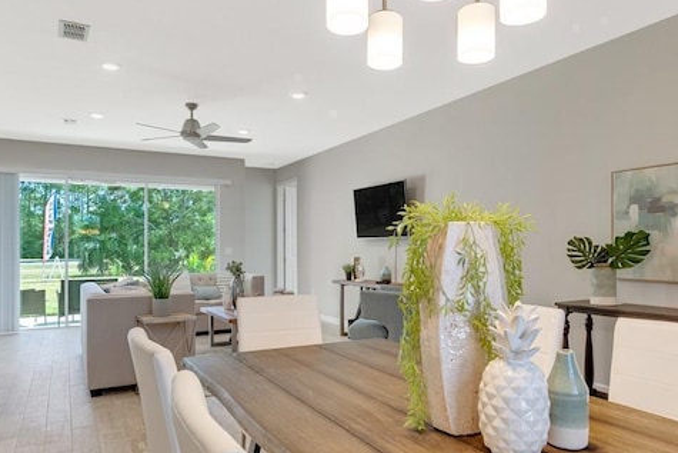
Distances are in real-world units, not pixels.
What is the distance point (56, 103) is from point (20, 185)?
248 centimetres

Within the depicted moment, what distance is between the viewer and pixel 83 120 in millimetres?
5803

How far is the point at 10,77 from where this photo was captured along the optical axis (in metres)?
4.35

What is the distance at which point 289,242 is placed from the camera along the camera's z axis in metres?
9.04

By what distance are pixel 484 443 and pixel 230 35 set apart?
3247 millimetres

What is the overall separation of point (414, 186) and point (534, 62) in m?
2.02

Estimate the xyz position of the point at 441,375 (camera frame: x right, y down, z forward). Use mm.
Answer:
(236, 342, 1123)

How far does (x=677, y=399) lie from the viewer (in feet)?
4.69

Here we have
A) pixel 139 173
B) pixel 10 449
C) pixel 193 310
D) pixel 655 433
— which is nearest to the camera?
pixel 655 433

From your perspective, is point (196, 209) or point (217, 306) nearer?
point (217, 306)

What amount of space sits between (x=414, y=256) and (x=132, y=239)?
7184mm

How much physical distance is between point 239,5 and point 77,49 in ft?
4.84

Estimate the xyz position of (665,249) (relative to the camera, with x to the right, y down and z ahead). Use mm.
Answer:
(2193, 156, 3317)

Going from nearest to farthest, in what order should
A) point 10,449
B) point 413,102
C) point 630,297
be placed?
point 10,449
point 630,297
point 413,102

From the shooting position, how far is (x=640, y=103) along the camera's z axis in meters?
3.50

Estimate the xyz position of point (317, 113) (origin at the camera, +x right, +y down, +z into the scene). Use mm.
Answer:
(-242, -1265, 5602)

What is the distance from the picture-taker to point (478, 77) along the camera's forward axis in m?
4.44

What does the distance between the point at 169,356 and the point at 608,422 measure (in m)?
1.10

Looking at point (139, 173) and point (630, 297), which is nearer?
point (630, 297)

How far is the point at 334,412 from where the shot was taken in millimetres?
1286

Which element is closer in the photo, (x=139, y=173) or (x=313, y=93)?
(x=313, y=93)

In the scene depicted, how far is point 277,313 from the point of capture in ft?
7.86

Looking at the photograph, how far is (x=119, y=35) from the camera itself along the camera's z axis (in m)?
3.48
